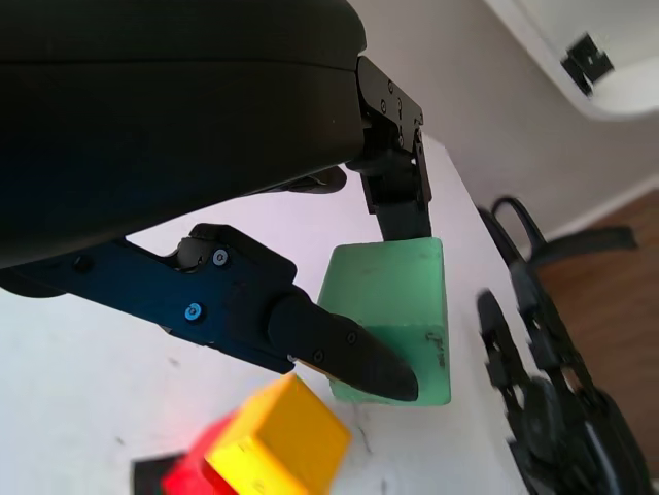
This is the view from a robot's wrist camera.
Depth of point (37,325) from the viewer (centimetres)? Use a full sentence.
From the lens, point (37,325) is about 25.3cm away.
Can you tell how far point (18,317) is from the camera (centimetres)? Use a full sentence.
Point (18,317) has a depth from the camera of 24.9cm.
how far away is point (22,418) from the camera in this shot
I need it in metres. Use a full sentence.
The distance from the camera to point (22,418) is 0.223m.
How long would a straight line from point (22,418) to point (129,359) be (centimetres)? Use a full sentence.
Point (22,418) and point (129,359) are 6.6cm apart.
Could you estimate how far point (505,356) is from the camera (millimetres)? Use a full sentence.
From the lens, point (505,356) is about 369mm away.
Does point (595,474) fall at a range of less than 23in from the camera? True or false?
True.
